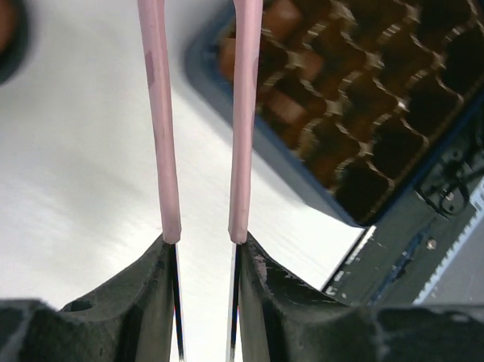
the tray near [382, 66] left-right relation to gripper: right
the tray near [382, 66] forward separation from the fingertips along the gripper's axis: 14 centimetres
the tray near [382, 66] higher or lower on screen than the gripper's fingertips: higher
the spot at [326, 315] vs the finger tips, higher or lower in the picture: lower
